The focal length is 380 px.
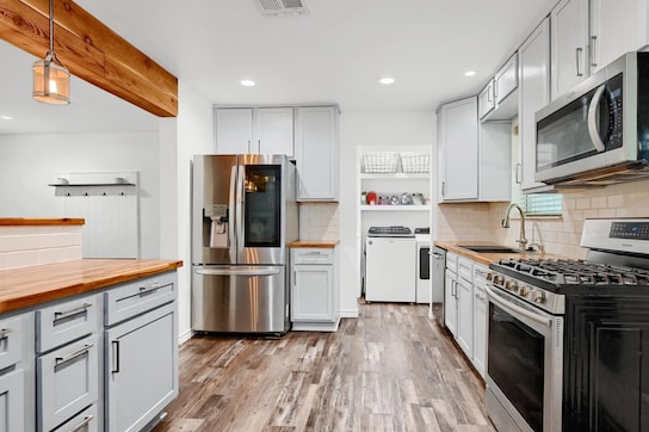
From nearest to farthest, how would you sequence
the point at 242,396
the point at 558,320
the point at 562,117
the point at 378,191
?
the point at 558,320 → the point at 562,117 → the point at 242,396 → the point at 378,191

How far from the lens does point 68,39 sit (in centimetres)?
233

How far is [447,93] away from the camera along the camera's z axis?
3757 mm

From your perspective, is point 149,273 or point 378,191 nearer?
point 149,273

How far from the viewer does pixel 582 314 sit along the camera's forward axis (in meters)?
1.35

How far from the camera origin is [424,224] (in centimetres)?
570

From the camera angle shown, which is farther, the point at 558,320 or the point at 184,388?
the point at 184,388

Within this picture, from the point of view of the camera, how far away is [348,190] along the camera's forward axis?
14.7ft

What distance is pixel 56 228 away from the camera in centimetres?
217

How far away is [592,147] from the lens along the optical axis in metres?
1.57

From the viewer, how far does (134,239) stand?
17.7 feet

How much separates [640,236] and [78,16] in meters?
3.30

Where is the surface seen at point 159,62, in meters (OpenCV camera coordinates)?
(-1.36, -1.27, 3.24)

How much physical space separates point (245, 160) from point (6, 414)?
278 centimetres

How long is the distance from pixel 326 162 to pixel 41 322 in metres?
3.16

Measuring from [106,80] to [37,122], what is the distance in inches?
127

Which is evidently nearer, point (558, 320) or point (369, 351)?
point (558, 320)

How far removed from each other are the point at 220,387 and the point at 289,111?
2841 millimetres

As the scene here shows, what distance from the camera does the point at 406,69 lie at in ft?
10.4

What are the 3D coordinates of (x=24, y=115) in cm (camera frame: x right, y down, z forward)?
(-354, -119, 473)

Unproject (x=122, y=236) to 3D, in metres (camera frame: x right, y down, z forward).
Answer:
(-2.79, 0.29, 5.43)

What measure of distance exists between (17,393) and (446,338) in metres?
3.22

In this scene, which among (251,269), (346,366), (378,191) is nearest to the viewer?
(346,366)
